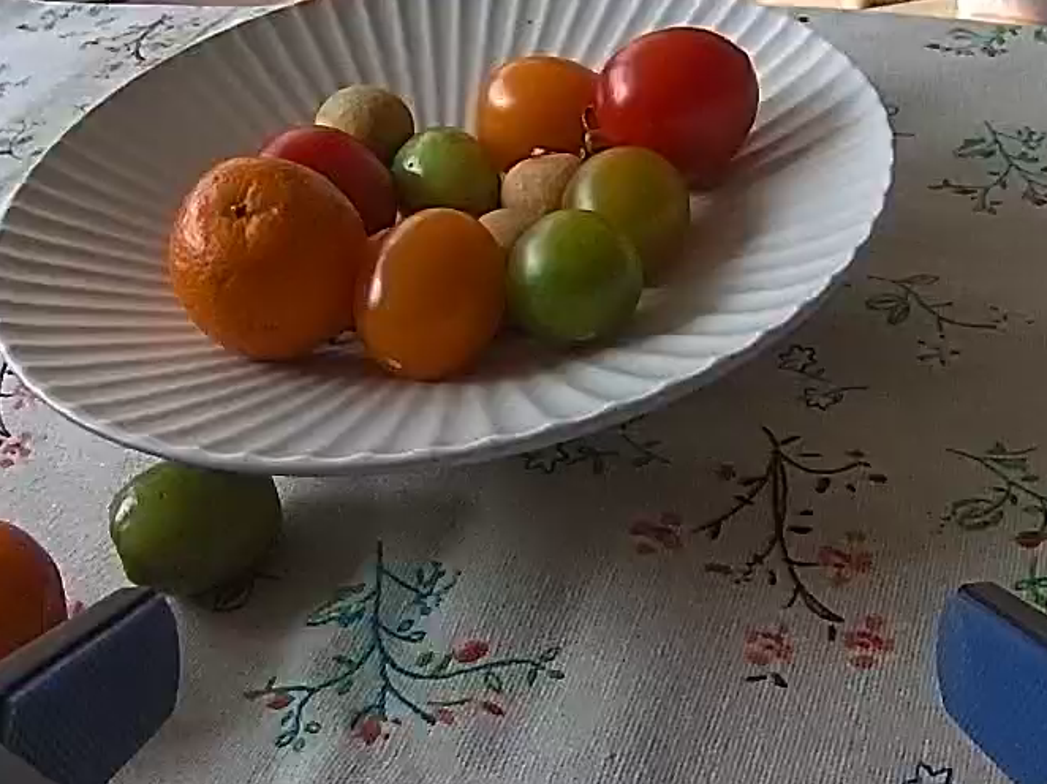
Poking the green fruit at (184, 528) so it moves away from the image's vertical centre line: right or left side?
right
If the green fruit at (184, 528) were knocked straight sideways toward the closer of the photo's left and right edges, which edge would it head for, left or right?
left
